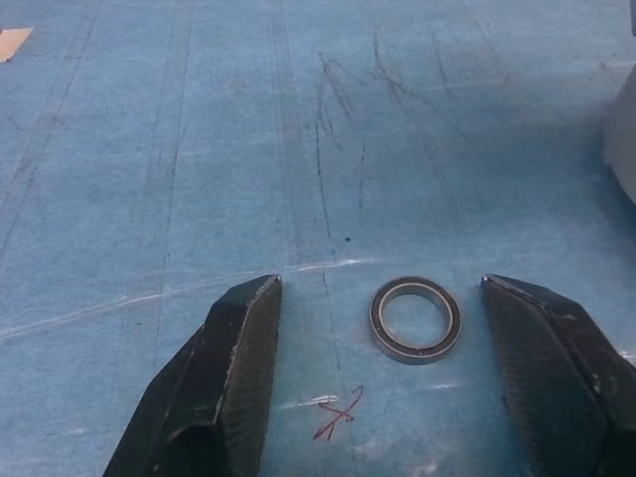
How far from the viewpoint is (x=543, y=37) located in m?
0.176

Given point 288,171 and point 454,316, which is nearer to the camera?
point 454,316

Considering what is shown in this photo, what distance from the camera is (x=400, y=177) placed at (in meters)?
0.129

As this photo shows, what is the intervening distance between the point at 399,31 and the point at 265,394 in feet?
0.505

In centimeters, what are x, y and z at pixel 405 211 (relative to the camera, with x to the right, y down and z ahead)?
(2.4, -0.7, 12.1)

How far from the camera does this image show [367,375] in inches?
3.69

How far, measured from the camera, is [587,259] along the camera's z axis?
10.9 centimetres

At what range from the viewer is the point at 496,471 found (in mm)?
81

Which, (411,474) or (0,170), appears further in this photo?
(0,170)

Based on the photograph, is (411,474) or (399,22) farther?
(399,22)

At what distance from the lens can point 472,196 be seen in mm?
123

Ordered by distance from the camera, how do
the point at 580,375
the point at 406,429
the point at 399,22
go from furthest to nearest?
the point at 399,22 → the point at 406,429 → the point at 580,375

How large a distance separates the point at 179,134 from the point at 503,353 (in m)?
0.115

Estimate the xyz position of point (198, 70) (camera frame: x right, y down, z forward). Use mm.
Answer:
(-44, -62, 166)

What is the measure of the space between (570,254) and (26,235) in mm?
144

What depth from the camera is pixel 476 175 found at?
12.8cm

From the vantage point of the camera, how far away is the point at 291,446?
8.5 centimetres

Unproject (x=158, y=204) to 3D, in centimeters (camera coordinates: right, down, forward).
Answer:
(-4.5, -0.9, 12.5)

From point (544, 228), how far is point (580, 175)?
26mm

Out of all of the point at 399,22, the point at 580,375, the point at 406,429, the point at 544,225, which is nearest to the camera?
the point at 580,375

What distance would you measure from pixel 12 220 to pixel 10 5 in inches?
5.39

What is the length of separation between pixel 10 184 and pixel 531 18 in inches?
8.10

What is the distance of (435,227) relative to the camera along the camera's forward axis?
0.384 feet
